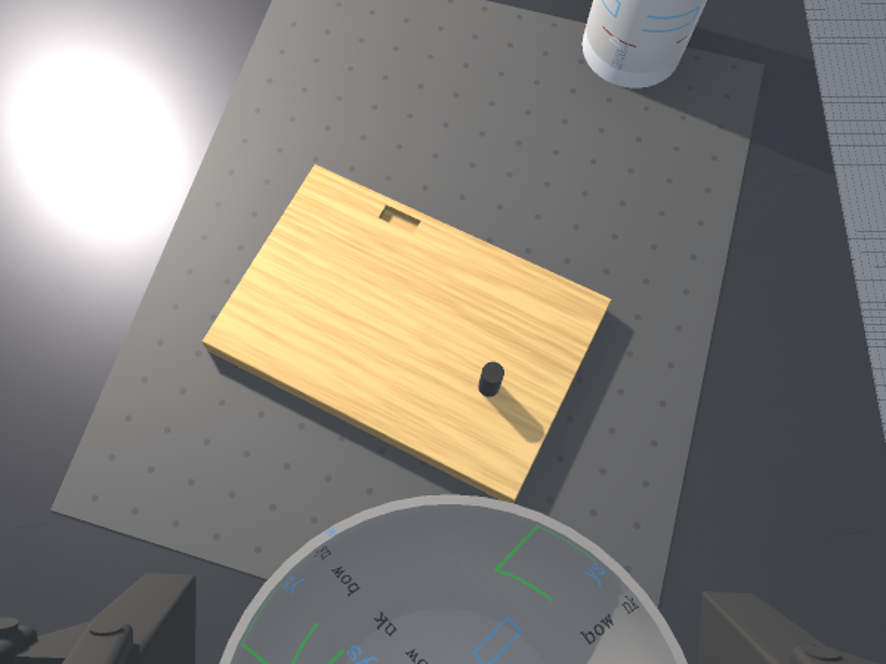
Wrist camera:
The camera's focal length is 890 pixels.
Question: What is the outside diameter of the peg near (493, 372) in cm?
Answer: About 1.2cm.

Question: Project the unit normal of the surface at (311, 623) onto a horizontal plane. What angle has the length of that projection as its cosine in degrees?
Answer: About 38 degrees.

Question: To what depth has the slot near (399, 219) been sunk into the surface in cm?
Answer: About 0.6cm.

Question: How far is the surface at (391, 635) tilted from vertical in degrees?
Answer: About 90 degrees.

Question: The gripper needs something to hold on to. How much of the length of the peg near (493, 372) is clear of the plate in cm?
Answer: About 2.5cm.

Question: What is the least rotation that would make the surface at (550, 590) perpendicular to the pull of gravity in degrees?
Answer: About 53 degrees.

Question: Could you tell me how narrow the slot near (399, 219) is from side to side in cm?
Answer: About 1.0cm.

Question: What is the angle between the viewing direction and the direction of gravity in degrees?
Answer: About 22 degrees.

